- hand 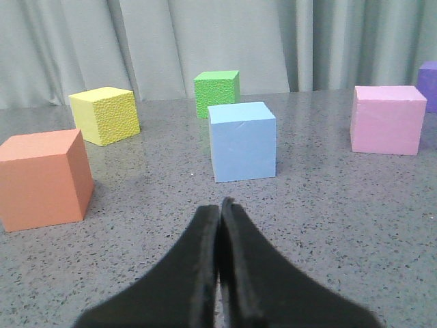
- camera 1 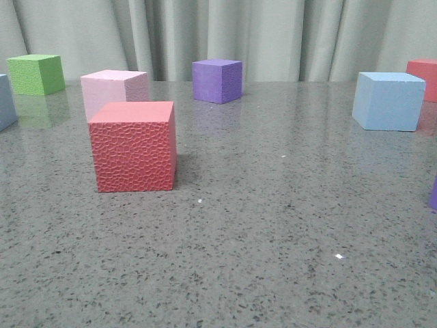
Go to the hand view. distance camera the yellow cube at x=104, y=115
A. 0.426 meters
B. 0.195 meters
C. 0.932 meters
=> A.
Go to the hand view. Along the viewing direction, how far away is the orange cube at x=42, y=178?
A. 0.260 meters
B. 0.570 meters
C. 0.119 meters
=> A.
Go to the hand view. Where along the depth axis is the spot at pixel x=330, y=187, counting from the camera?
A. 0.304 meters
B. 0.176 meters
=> A.
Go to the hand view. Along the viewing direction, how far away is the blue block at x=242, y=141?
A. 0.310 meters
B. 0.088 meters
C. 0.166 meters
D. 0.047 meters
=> A.
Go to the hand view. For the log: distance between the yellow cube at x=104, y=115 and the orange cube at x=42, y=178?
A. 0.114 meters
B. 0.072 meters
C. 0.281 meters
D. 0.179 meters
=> D.
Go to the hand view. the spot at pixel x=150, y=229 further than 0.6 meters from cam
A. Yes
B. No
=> B.
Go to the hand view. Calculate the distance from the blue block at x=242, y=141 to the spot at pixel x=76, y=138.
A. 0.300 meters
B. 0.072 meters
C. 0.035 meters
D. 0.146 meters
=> D.
